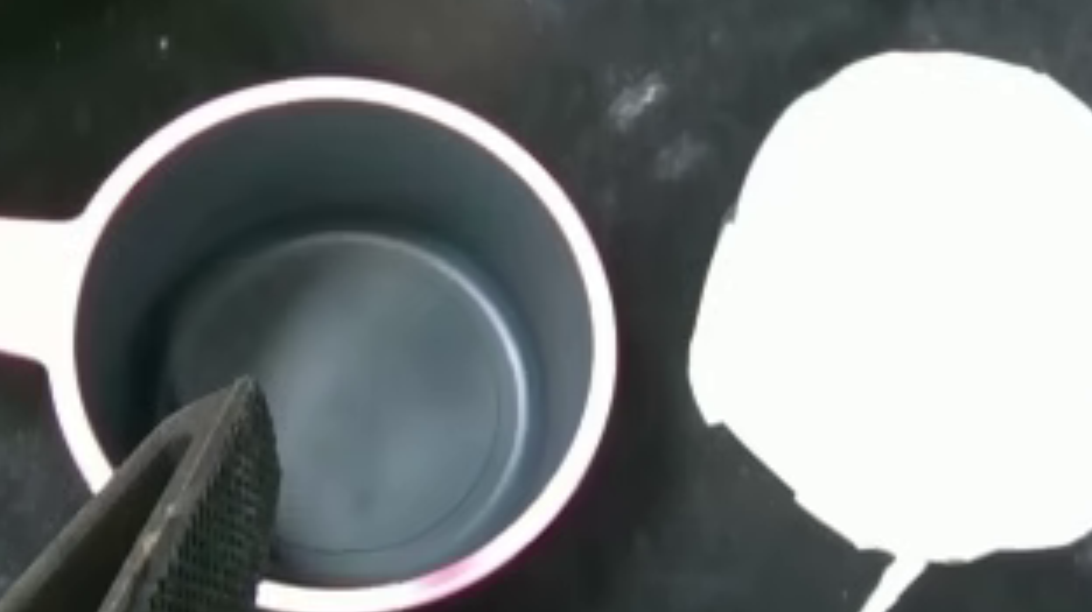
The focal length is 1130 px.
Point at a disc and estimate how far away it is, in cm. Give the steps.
Position in the image: (946, 288)
Opposite edges: (802, 99), (1079, 536)
Apparent size = √((1079 − 802)² + (536 − 99)²) = 517 px
True size ≈ 10.2 cm
Depth = focal length × true size / apparent size = 1130 × 10.2 / 517 = 22.3 cm
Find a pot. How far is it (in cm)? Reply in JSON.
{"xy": [344, 340], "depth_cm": 23.0}
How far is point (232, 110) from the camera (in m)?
0.18
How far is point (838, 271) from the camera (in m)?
0.22
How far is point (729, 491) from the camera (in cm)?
24.0
